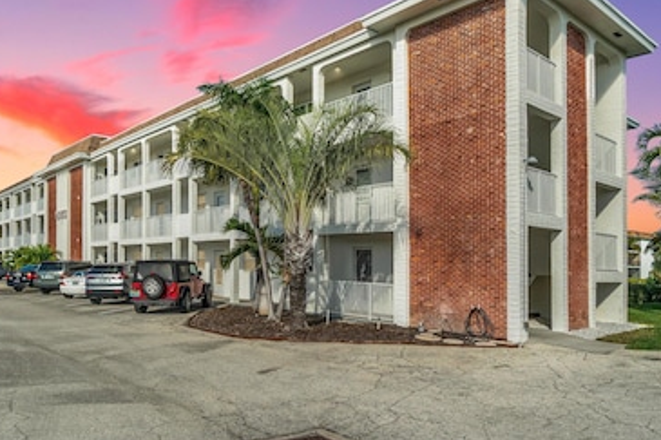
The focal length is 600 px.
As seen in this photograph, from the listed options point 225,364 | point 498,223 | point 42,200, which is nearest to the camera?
point 225,364

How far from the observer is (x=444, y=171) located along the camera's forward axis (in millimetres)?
15935

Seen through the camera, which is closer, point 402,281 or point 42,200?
point 402,281

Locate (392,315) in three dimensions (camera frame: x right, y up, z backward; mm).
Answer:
(1777, -2711, -17423)

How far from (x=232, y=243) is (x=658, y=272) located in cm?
1976

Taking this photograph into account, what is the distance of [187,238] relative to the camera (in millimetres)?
30038

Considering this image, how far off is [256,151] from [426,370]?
25.8ft

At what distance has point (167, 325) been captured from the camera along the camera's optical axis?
18383mm

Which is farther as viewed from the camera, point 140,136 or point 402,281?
point 140,136

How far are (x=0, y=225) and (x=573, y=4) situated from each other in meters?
67.5

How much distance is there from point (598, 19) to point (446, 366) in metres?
11.7

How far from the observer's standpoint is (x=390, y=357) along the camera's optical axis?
40.6 feet

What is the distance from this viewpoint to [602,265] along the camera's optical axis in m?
18.5

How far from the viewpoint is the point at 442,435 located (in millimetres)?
7088

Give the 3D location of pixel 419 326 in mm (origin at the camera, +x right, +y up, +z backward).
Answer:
(2375, -2811, -16204)

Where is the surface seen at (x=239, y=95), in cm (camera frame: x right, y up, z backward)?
(-264, 369, -1764)

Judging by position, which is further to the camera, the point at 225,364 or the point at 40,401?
the point at 225,364

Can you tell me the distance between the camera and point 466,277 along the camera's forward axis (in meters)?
15.2

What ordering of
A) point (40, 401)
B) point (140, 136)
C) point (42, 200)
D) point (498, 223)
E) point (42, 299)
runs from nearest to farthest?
point (40, 401), point (498, 223), point (42, 299), point (140, 136), point (42, 200)

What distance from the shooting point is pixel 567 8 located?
16.4 metres

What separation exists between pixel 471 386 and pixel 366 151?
25.1 ft

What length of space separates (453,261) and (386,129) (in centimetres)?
423

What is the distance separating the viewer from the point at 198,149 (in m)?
17.2
